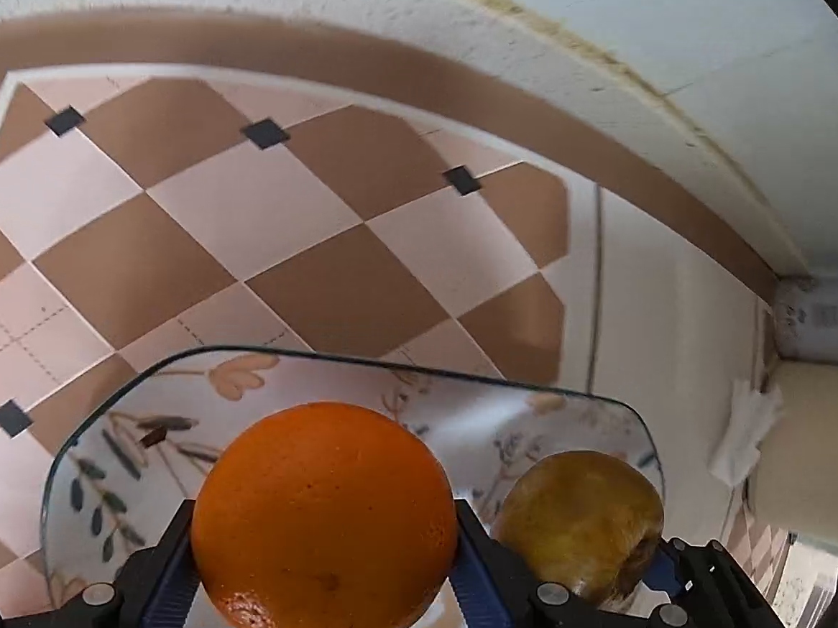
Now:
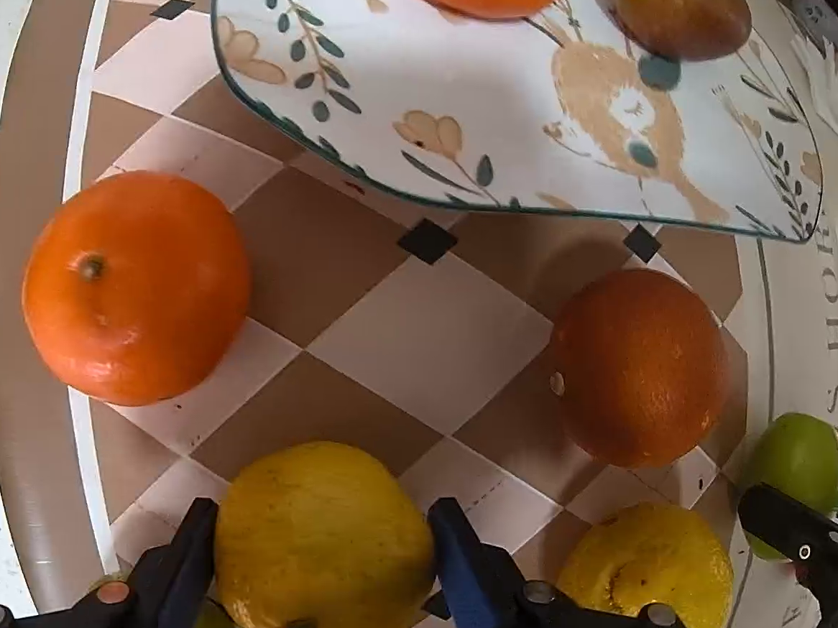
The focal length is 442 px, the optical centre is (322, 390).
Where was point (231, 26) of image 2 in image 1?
[62, 577]
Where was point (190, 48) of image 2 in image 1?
[32, 493]
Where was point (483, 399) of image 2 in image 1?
out of view
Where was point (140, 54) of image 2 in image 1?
out of view
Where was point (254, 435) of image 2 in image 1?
out of view
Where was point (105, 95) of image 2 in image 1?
out of view
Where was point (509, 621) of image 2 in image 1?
on the gripper
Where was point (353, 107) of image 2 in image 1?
out of view
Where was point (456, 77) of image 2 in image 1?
hidden
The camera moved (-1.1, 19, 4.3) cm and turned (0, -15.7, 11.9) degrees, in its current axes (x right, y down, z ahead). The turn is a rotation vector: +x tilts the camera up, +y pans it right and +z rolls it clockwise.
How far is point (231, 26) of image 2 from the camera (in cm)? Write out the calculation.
In image 1: (62, 577)
Lens distortion: too large to triangulate
Depth by eye ≈ 9.9 cm
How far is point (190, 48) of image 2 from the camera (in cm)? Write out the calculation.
In image 1: (32, 493)
Lens distortion: too large to triangulate
Depth by eye ≈ 12.6 cm
